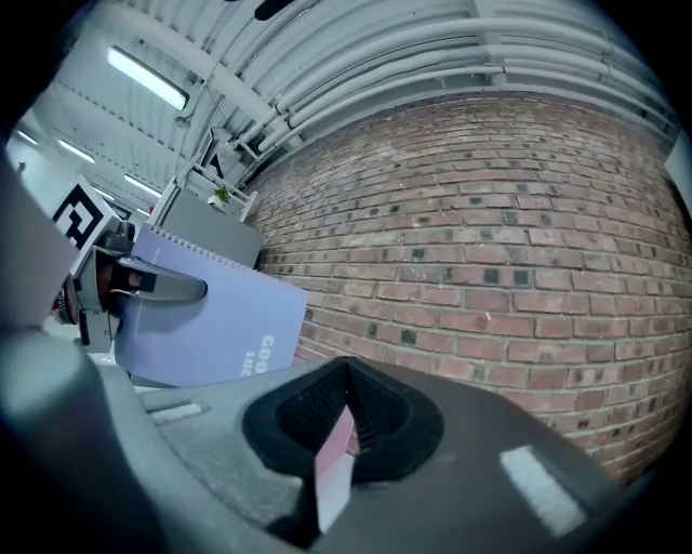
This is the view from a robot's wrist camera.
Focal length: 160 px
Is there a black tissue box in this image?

no

